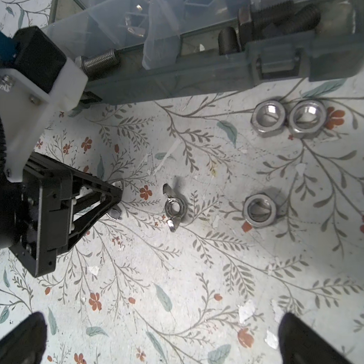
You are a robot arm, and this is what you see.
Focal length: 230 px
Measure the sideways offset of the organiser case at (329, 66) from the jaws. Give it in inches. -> 4.3 in right.
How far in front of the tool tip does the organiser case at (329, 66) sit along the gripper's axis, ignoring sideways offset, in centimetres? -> 10.5 cm.
